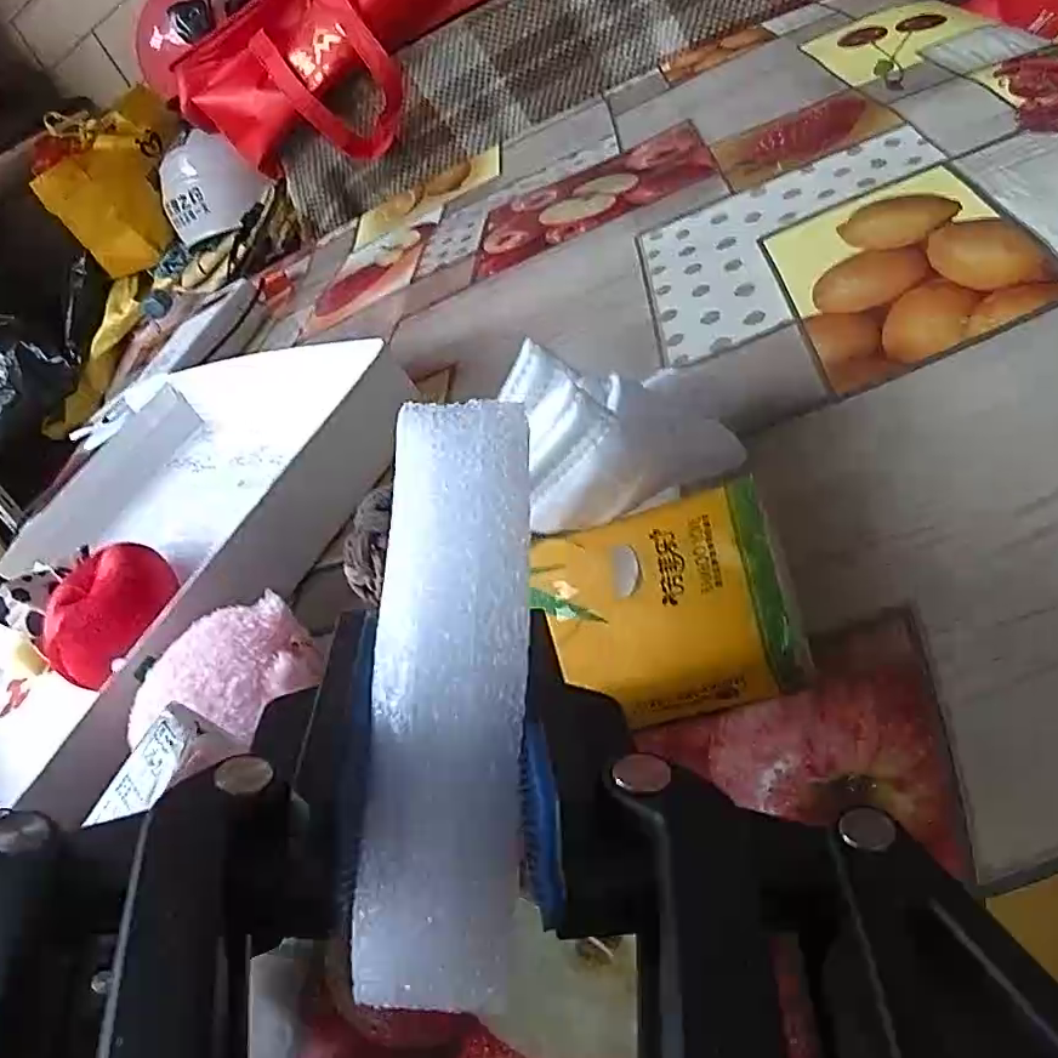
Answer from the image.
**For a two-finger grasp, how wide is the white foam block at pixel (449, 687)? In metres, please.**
0.018 m

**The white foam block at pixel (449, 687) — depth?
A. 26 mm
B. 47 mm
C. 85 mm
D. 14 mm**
C.

